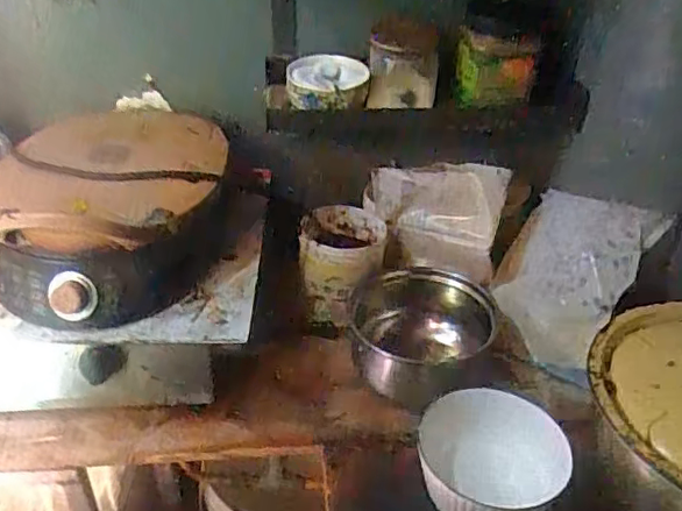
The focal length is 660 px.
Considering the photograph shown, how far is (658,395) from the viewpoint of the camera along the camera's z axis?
0.590 metres

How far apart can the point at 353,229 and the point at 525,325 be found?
0.260 meters

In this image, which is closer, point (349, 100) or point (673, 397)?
point (673, 397)

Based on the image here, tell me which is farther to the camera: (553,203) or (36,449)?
(553,203)

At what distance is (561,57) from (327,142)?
30.5cm

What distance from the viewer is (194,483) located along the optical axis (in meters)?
0.997

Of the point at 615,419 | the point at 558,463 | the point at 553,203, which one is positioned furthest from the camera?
the point at 553,203

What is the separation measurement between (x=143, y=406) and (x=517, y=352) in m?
0.447

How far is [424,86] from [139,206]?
38.4cm

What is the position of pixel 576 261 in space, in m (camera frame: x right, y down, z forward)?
(0.299, 0.008, 0.857)

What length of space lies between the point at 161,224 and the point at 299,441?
0.284 metres

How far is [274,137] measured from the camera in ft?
2.986

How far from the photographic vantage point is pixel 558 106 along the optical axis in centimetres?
84.9

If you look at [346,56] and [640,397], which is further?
[346,56]

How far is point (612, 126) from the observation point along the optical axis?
83.1 centimetres

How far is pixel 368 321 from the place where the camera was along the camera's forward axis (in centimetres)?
84.6

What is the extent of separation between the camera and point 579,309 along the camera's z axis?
2.701ft

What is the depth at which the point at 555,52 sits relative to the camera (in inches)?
30.89

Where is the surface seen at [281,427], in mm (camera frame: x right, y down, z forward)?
(-69, 197, 743)

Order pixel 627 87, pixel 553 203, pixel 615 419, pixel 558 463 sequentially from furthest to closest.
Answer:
pixel 553 203
pixel 627 87
pixel 558 463
pixel 615 419

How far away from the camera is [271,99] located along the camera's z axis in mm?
857

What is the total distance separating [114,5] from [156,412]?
0.513 meters

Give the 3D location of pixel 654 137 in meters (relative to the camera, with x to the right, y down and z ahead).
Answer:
(0.378, -0.141, 0.821)
